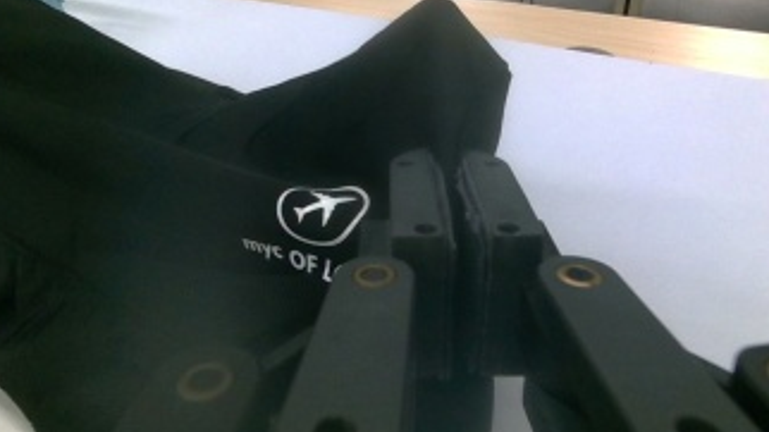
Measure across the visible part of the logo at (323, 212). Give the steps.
Actual size ≈ 1.4 cm
Edge pixels: (323, 189), (323, 244)
Size in the image = 244 - 189 = 55 px
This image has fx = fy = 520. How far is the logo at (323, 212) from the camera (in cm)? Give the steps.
Depth = focal length · actual size / size in the image = 520 · 1.4 / 55 = 13.2 cm
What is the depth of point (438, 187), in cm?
9.5
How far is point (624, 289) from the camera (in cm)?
6.8
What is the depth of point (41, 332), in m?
0.198
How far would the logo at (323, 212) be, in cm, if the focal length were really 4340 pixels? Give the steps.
Depth = focal length · actual size / size in the image = 4340 · 1.4 / 55 = 110.5 cm
